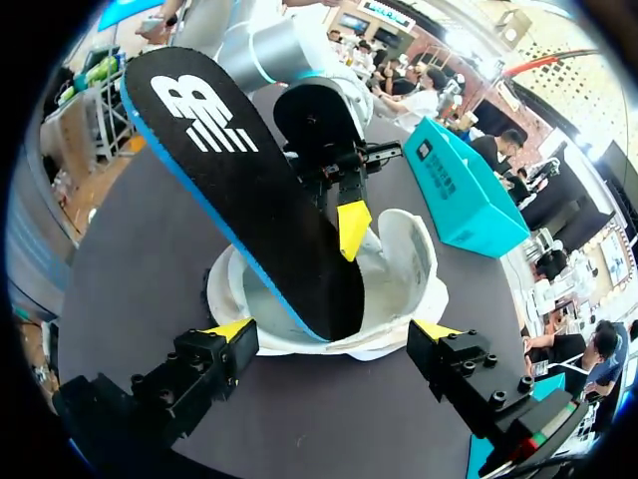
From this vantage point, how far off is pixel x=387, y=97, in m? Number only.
1.821
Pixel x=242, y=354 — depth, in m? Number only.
0.084
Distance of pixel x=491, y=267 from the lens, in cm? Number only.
46.5
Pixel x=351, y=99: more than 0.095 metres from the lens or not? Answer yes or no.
Yes.
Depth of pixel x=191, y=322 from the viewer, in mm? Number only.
173
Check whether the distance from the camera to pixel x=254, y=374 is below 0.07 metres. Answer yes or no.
No.
